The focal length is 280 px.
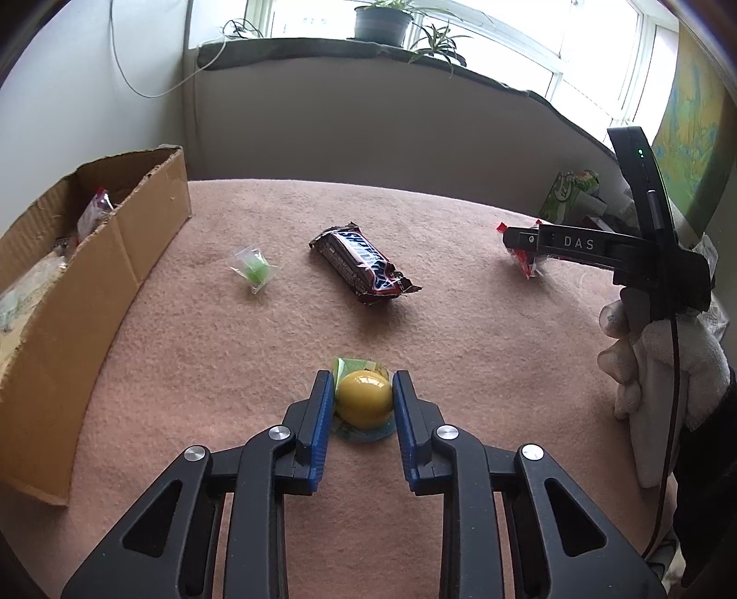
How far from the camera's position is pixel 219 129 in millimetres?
530

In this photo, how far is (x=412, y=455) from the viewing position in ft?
0.229

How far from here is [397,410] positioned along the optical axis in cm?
9.9

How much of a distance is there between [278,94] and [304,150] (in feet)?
0.539

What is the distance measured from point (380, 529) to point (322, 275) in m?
0.149

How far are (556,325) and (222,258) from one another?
0.854 feet

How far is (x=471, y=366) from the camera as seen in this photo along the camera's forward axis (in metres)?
0.155

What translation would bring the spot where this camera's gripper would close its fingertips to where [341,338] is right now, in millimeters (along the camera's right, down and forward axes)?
(-12, -17, 23)

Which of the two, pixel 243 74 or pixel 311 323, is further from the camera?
pixel 243 74

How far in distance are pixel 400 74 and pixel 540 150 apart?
48.2 centimetres

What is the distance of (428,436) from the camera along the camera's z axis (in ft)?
0.244

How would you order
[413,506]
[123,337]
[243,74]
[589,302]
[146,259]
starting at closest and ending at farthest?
1. [413,506]
2. [123,337]
3. [146,259]
4. [589,302]
5. [243,74]

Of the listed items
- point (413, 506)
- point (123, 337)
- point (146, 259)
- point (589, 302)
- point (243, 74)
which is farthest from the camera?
point (243, 74)

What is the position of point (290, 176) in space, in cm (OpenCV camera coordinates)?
(-18.6, -33.1, 66.0)

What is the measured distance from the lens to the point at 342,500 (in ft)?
0.317

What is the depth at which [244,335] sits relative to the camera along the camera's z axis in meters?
0.144

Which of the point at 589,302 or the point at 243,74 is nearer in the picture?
the point at 589,302

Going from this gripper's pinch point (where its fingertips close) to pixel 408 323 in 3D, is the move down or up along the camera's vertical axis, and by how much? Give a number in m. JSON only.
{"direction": "up", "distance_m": 0.024}

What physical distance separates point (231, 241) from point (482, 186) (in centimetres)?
77.2

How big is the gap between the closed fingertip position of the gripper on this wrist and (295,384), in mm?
33

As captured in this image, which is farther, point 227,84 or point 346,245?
point 227,84

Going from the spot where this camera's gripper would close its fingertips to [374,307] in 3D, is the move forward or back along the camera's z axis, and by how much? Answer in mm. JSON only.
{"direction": "forward", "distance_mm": 41}

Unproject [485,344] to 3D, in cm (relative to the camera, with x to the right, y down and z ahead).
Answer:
(7.8, 2.5, 16.7)

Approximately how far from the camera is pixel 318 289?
174 mm

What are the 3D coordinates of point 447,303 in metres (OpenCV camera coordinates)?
(0.057, -0.001, 0.185)

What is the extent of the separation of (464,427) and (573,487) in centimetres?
8.5

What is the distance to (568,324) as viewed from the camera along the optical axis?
0.196 meters
